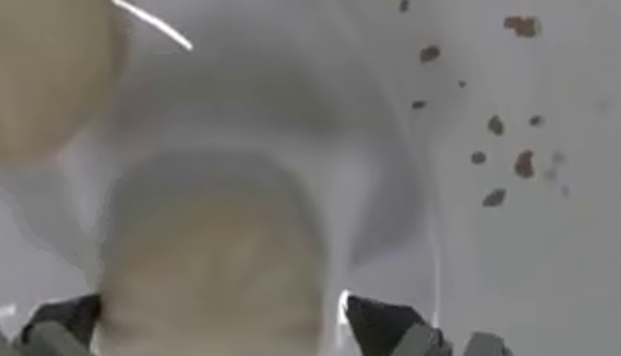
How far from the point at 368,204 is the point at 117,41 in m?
0.112

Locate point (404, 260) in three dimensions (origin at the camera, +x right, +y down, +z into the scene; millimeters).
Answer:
(35, 31, 264)

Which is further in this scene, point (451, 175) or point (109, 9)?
point (451, 175)

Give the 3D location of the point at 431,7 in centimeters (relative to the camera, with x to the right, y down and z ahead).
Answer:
(4.7, -6.8, 27.1)

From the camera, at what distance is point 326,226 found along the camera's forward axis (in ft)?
0.842

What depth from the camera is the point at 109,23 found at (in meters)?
0.226

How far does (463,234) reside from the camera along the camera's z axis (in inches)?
11.06

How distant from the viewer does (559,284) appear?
29.3 centimetres

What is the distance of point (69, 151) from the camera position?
0.232 m

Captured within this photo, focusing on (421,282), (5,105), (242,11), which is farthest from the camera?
(421,282)

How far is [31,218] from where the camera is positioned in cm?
22.9

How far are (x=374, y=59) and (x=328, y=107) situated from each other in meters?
0.027

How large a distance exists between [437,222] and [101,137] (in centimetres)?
13.4

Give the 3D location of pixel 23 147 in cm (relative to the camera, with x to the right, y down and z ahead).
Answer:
(-10.2, -1.0, 22.0)

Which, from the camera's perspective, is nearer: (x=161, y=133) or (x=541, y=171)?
(x=161, y=133)

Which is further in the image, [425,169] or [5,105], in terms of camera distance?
[425,169]

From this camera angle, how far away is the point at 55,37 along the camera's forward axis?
214 millimetres

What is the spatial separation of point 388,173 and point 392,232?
2.3cm

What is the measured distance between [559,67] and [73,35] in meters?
0.195

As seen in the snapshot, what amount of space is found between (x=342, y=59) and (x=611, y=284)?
5.91 inches

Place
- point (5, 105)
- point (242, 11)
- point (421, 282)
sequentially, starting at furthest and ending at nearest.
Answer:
point (421, 282) → point (242, 11) → point (5, 105)

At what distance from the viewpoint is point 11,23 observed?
0.208 m

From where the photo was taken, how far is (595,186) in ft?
0.966
